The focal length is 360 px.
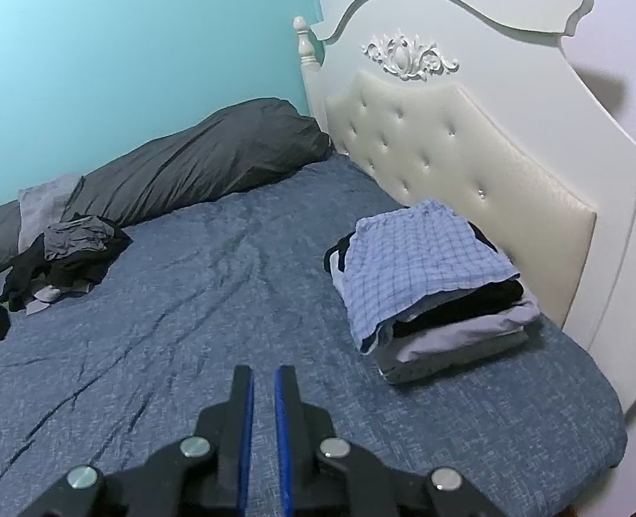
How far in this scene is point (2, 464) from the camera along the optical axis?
0.388 m

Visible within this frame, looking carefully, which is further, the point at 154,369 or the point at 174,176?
the point at 174,176

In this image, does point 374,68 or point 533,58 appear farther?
point 374,68

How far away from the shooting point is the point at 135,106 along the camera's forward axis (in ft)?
3.963

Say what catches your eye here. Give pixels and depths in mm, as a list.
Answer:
- blue checked garment (418, 263): 459 mm

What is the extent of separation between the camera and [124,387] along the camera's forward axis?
1.864 ft

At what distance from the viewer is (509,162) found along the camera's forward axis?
0.550m

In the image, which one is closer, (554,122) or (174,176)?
(554,122)

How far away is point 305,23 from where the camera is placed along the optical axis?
1231 millimetres

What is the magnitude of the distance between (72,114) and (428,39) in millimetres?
1295

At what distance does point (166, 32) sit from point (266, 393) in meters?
1.329

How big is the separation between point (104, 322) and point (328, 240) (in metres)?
0.575

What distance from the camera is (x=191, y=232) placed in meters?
1.033

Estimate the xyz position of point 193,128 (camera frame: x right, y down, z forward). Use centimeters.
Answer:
(-45.4, -50.0, 124.6)

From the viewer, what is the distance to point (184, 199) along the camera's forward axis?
3.801 feet

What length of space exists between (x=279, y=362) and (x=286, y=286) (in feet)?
0.708

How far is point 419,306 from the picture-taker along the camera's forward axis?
0.418 meters

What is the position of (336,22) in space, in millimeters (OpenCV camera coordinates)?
(83, -707, 924)
